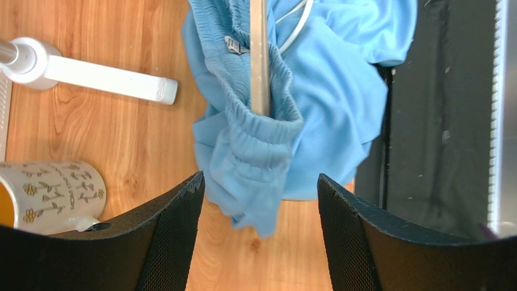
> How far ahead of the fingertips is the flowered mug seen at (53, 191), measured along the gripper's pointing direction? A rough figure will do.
Roughly 4 centimeters.
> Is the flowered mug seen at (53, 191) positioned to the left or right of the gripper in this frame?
Left.
